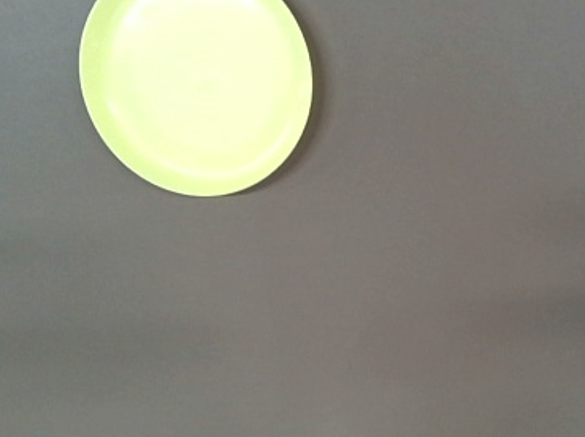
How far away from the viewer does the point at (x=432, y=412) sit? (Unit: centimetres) 55.8 cm from the camera.
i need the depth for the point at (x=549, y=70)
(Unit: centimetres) The camera is 47.0 cm from the point at (x=549, y=70).
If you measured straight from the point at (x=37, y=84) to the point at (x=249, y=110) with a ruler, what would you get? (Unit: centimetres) Around 17.8 cm.
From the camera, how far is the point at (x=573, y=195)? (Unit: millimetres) I'd say 489 mm.
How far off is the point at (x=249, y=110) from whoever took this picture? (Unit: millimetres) 516 mm from the camera.
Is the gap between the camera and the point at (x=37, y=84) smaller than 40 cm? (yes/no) No.
